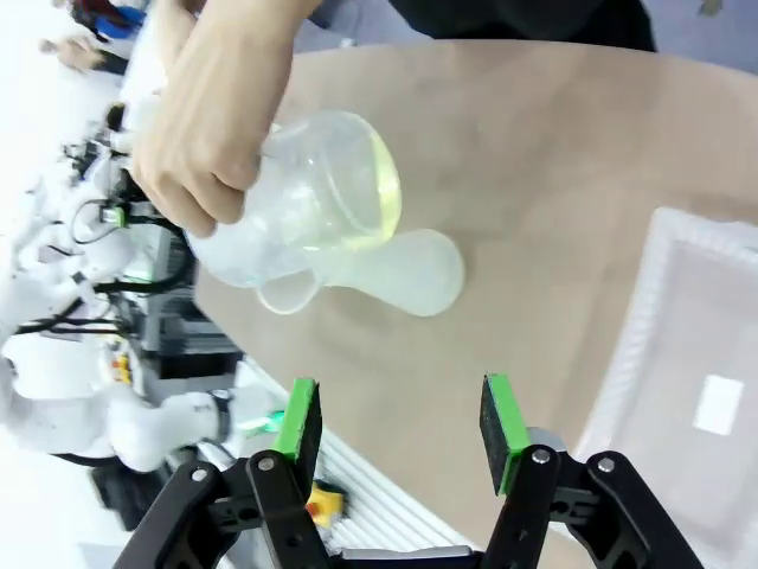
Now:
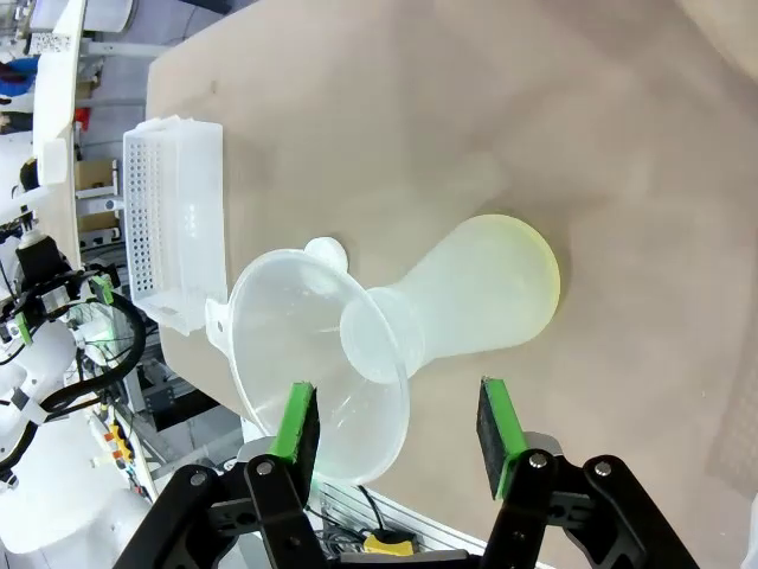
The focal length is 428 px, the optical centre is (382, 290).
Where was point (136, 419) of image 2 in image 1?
[144, 361]
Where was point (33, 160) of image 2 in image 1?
[123, 105]
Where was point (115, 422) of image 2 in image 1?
[125, 354]
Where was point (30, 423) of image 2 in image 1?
[79, 299]
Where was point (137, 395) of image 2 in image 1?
[154, 336]
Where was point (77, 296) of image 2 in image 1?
[156, 213]
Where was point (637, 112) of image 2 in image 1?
[539, 179]
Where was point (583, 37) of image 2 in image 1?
[521, 126]
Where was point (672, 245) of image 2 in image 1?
[541, 269]
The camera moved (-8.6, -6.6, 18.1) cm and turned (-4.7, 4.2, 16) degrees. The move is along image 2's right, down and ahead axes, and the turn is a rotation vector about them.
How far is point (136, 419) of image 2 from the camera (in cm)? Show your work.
Same point in image 1: (144, 361)
Lens distortion: too large to triangulate
Depth by eye ≈ 159.3 cm
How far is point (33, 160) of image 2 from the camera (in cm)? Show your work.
Same point in image 1: (123, 105)
Lens distortion: too large to triangulate
Depth by eye ≈ 149.4 cm
